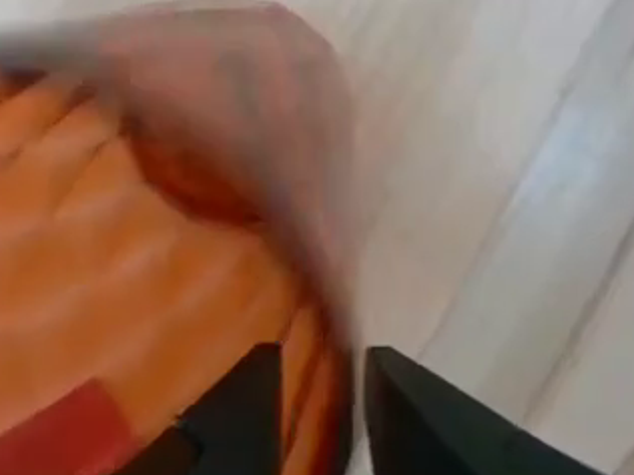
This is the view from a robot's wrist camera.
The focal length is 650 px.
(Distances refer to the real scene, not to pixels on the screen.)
From the spot at (x=596, y=67) to the spot at (x=552, y=187) it is 2.4 inches.
The segment joining the spot at (x=598, y=287) and the spot at (x=576, y=321) has a length of 0.8 inches.
The estimated depth of the spot at (x=594, y=399) from the camera is 13.9 inches.
